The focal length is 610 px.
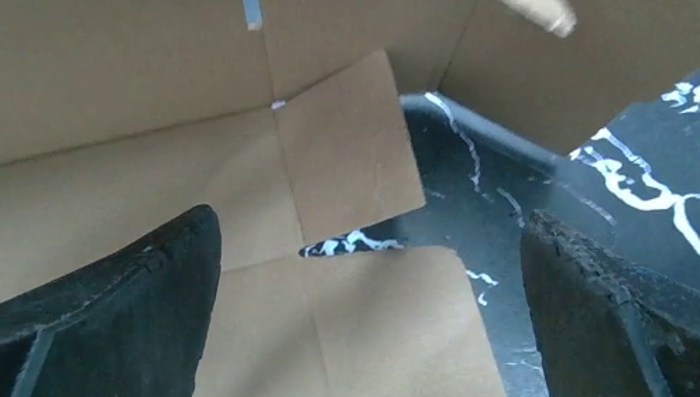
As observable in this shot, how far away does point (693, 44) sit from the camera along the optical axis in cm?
15.5

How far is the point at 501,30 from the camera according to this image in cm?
19.0

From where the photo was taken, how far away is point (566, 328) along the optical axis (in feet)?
0.379

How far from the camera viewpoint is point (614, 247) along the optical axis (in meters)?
0.235

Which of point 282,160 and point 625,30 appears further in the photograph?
point 282,160

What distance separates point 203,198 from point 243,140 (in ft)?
0.090

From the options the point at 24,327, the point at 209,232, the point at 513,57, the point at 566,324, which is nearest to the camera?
the point at 24,327

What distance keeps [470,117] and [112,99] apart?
13.6cm

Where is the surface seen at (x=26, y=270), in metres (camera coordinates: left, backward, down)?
(0.116, -0.226, 0.025)

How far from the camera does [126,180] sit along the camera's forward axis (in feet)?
0.777

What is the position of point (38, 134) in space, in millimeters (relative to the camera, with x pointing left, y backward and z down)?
(109, -217, -23)

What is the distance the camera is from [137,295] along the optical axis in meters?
0.103

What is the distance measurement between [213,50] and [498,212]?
4.85 inches

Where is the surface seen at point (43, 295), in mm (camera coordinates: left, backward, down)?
(46, -95, 15)

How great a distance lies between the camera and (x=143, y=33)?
6.54 inches

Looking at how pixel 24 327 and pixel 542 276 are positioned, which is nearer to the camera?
pixel 24 327

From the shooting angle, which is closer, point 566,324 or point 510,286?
point 566,324

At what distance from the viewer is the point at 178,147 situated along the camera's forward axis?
0.241 metres

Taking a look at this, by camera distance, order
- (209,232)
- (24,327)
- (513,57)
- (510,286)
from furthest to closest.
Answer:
(510,286) → (513,57) → (209,232) → (24,327)

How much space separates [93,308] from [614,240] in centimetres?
20.2

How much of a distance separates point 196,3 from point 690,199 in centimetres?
20.4

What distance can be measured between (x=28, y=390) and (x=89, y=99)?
14.5 cm

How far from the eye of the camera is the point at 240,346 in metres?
0.220
